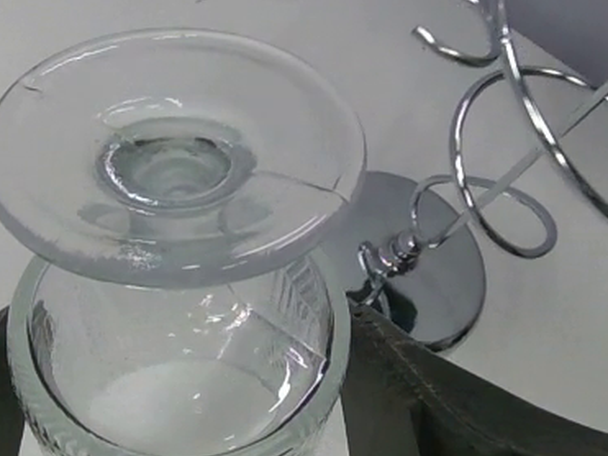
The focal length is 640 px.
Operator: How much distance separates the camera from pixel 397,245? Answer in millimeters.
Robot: 454
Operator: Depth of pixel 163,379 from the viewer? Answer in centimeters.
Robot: 11
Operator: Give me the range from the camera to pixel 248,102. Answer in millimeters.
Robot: 106
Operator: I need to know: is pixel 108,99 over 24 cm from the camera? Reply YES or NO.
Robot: NO
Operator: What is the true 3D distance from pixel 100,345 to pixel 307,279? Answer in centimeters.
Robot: 4
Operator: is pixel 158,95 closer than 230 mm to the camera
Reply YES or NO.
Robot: YES
